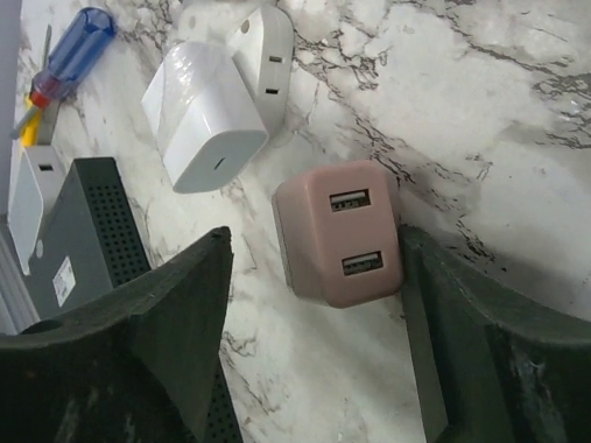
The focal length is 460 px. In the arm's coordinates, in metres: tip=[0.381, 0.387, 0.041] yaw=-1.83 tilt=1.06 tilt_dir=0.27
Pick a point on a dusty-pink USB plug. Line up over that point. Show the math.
Dusty-pink USB plug: pixel (339, 234)
Going straight down, the gripper lands at: (317, 239)
Gap right in the picture: about 0.019 m
Gap up in the picture: about 0.004 m
Picture right, in the arm's axes = (cos(yaw), sin(yaw)) = (cos(-1.83), sin(-1.83)) = (-0.256, -0.967)
Picture up, in the arm's axes = (-sin(yaw), cos(yaw)) = (0.967, -0.256)
Move = gap right * picture right + gap up * picture up = 0.019 * (-0.256, -0.967) + 0.004 * (0.967, -0.256) = (-0.001, -0.019) m
Goal = tip + move = (0.381, 0.387) + (-0.001, -0.019) = (0.380, 0.368) m
Distance to move = sqrt((-0.001)^2 + (-0.019)^2) = 0.019 m
Lined up before moving (within 0.02 m)? 0.019 < 0.02, so yes
